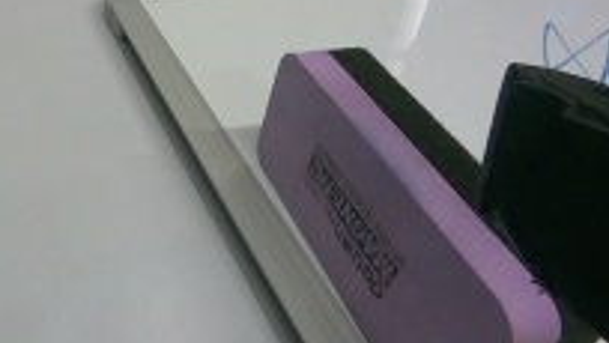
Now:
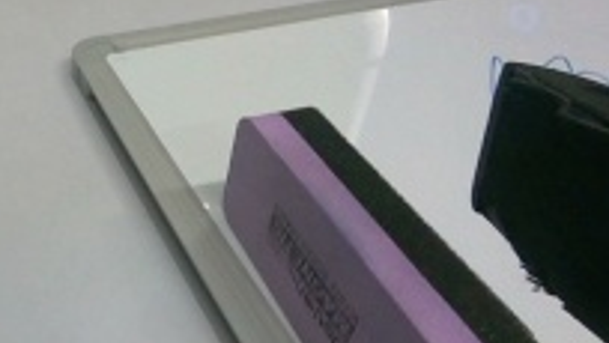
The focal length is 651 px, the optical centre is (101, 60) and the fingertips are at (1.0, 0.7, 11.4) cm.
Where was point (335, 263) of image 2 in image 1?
[381, 203]
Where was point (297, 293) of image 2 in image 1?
[334, 236]
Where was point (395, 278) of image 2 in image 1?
[450, 219]
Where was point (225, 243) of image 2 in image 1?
[258, 186]
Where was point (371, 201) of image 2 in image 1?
[423, 142]
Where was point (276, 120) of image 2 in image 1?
[322, 58]
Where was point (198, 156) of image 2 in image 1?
[232, 101]
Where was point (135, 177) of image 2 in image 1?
[166, 117]
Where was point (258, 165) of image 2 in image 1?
[301, 102]
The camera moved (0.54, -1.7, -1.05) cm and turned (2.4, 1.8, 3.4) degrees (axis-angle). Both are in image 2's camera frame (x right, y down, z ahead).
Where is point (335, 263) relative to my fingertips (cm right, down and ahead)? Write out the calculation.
Match in image 1: (381, 203)
Lens distortion: small
With the camera's turn undone = (381, 203) rotated by (-2.4, -1.8, -3.4) degrees = (368, 213)
Disparity in y = 213 - 263 = -50 px
Pixels from centre = 213 - 60 = 153 px
Depth = (focal length × move down - pixels from centre × move ahead) / disparity = (651 × (-1.7) - 153 × (-1.05)) / (-50) = (-1106.7 - (-160.65)) / (-50) = -946.05 / (-50) = 18.9 cm
Right of the camera = (x - centre x) × depth / focal length = (335 - 101) × 18.9 / 651 = 6.8 cm
Down from the camera = (y - centre y) × depth / focal length = (263 - 60) × 18.9 / 651 = 5.9 cm
From the fingertips = (right, down, depth) - fingertips = (6.8, 5.9, 18.9) - (1.0, 0.7, 11.4) = (5.8, 5.2, 7.5) cm
If I closed now, would that point be between the fingertips? no
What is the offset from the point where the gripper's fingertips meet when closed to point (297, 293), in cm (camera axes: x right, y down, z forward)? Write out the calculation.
Match in image 1: (334, 236)
Lens distortion: small
With the camera's turn undone = (334, 236) rotated by (-2.4, -1.8, -3.4) degrees = (325, 250)
Disparity in y = 250 - 293 = -43 px
Pixels from centre = 250 - 60 = 190 px
Depth = (focal length × move down - pixels from centre × move ahead) / disparity = (651 × (-1.7) - 190 × (-1.05)) / (-43) = (-1106.7 - (-199.5)) / (-43) = -907.2 / (-43) = 21.1 cm
Right of the camera = (x - centre x) × depth / focal length = (297 - 101) × 21.1 / 651 = 6.4 cm
Down from the camera = (y - centre y) × depth / focal length = (293 - 60) × 21.1 / 651 = 7.6 cm
From the fingertips = (right, down, depth) - fingertips = (6.4, 7.6, 21.1) - (1.0, 0.7, 11.4) = (5.4, 6.9, 9.7) cm
If I closed now, would that point be between the fingertips? no
